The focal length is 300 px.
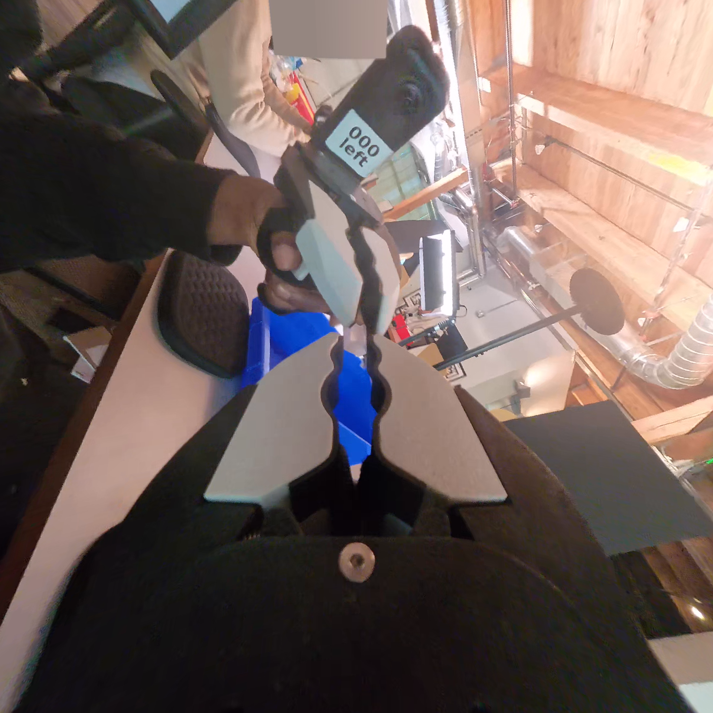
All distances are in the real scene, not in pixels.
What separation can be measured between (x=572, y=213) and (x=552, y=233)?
2.667 feet

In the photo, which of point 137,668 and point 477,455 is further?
point 477,455

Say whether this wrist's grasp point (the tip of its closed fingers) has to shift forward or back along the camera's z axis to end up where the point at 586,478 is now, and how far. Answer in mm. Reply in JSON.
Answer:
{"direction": "forward", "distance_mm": 477}

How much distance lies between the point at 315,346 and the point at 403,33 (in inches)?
7.03

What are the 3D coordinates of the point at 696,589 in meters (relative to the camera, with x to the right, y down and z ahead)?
(5.022, 3.438, 4.414)

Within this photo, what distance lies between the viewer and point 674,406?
3.473 metres

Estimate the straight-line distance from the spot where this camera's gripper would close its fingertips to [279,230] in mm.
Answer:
87

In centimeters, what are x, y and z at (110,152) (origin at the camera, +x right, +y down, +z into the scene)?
(-20.0, -16.5, 24.3)

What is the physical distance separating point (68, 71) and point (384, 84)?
1.105 metres

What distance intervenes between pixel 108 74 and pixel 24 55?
32.69 inches

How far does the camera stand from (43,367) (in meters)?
0.277

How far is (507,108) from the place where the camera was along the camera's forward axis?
4.238 m

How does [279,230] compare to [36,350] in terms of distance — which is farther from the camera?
[36,350]

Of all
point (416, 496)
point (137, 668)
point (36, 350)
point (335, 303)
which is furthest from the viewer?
point (36, 350)

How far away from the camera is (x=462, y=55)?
364.4cm

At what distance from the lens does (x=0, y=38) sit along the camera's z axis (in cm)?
18.2

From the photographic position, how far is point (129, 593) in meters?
0.049

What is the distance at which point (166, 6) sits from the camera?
1.127 ft

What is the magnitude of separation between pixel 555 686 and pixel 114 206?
1.166 ft

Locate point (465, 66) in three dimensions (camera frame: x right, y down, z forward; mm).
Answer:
(1357, -3626, 3737)

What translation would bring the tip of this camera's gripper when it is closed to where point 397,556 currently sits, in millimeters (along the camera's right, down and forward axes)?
(7, 42, -94)

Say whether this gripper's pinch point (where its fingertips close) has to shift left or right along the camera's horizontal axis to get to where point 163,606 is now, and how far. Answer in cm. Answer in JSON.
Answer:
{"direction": "left", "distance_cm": 2.9}

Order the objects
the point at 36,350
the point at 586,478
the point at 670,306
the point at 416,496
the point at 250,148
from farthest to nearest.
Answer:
the point at 670,306 > the point at 250,148 > the point at 586,478 > the point at 36,350 > the point at 416,496

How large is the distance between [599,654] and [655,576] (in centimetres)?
752.4

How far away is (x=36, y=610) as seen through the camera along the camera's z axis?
6.46 inches

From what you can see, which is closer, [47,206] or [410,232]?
[47,206]

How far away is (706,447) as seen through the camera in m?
2.750
